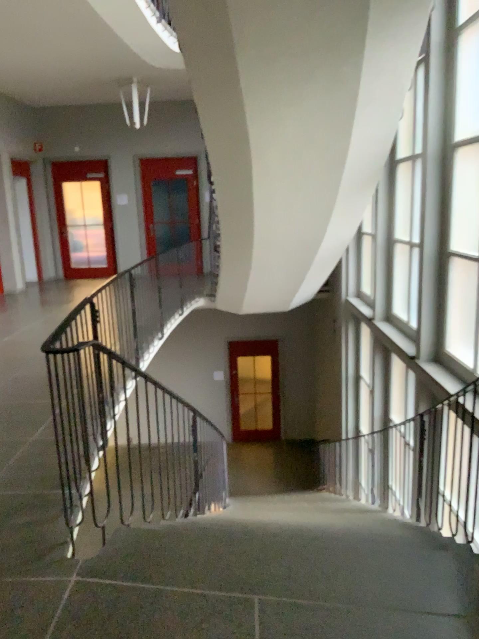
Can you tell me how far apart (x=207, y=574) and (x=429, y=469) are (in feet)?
6.16

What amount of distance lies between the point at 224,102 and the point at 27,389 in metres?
2.76

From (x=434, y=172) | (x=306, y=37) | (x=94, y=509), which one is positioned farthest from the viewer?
(x=434, y=172)

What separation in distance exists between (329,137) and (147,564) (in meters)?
3.20

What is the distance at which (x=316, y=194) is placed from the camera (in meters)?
4.87

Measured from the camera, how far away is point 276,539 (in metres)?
2.38

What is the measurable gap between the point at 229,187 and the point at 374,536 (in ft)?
10.4

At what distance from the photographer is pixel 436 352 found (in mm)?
4641

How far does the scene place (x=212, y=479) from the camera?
4605mm

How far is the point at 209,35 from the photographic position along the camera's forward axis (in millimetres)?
3254

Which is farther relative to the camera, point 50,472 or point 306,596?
point 50,472

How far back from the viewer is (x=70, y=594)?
2.03 meters

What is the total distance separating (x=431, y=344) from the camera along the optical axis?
4.68 meters

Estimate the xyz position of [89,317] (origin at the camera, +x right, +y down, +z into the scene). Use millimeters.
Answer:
(-900, 27, 3236)

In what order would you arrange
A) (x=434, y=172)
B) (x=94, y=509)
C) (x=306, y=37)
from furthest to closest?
(x=434, y=172)
(x=306, y=37)
(x=94, y=509)

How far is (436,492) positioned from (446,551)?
3.67ft

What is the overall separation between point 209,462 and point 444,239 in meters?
2.73

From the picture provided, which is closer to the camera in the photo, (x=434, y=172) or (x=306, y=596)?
(x=306, y=596)

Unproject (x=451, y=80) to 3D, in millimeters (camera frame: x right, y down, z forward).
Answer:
(1685, -1838, 4227)

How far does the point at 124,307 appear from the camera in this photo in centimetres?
464

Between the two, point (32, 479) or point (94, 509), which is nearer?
point (94, 509)

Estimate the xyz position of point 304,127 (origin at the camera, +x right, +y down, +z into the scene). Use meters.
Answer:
(0.49, -1.37, 3.95)

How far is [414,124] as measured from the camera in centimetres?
456
